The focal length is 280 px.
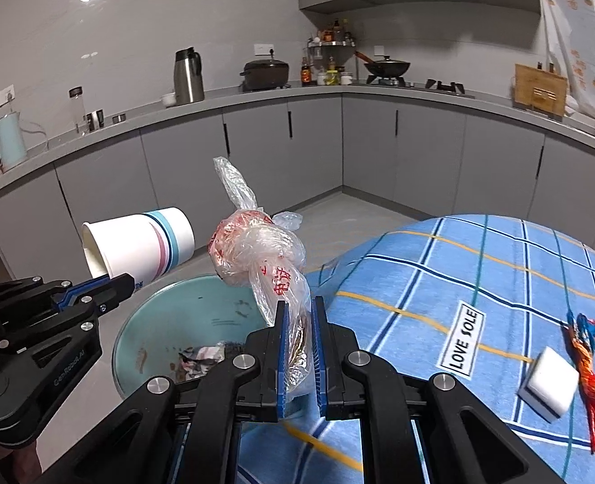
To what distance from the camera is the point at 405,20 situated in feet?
4.776

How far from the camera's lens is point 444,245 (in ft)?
1.162

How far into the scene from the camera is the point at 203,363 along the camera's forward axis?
0.364 m

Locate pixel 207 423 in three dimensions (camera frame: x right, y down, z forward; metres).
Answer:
(-0.021, 0.042, 0.052)

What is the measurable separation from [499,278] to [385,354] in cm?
20.9

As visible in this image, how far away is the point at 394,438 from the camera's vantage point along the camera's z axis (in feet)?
0.156

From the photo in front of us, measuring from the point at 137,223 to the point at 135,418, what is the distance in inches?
6.84

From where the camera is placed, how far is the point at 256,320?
1.258 feet

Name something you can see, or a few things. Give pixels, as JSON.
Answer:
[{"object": "clear plastic bag", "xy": [257, 253]}, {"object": "white block", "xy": [547, 381]}]

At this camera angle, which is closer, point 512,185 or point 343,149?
point 512,185

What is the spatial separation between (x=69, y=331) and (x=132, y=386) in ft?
0.689

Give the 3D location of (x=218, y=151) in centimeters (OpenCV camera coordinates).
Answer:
(-37.4, -42.7, 122.7)

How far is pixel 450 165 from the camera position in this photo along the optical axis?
1281 mm

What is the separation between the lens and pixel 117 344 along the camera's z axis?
0.260 metres

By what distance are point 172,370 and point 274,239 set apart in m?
0.342

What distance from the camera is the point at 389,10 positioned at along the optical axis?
1.486 m

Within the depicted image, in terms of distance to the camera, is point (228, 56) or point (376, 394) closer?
point (376, 394)

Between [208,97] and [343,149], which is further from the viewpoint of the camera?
[343,149]
